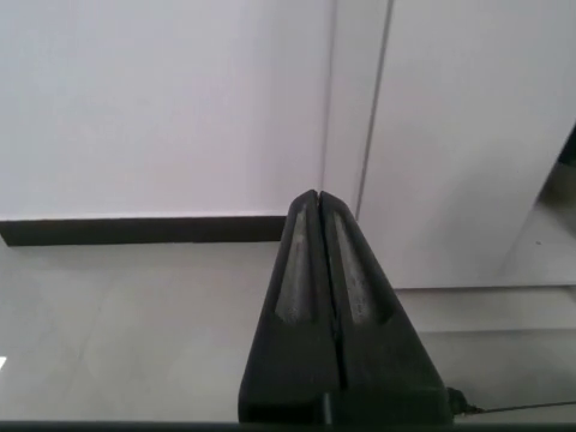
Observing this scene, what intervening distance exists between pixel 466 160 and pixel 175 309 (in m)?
0.42

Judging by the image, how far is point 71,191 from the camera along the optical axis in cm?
59.8

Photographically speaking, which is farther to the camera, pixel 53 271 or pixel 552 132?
pixel 53 271

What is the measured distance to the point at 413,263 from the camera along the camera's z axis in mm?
478

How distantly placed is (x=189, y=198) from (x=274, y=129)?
180 millimetres

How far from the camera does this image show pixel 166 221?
625mm

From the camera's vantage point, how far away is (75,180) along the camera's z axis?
0.58 metres

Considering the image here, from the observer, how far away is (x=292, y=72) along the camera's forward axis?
48.2 cm

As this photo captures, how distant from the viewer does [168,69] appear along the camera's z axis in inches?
18.76

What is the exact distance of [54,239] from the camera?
64.1 centimetres

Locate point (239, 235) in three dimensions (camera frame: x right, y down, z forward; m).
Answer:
(-0.080, 0.033, 0.647)

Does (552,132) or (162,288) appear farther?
(162,288)

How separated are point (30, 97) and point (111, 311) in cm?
30.3

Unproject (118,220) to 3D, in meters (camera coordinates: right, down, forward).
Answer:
(-0.270, 0.007, 0.622)

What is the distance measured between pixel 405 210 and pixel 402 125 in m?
0.10

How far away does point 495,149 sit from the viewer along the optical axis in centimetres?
36.7

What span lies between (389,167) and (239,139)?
24.0 cm

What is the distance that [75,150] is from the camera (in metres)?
0.55

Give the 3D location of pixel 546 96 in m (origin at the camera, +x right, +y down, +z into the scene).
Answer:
(0.219, -0.101, 0.331)

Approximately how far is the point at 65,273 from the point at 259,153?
0.35 metres

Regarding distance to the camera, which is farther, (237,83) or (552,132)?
(237,83)
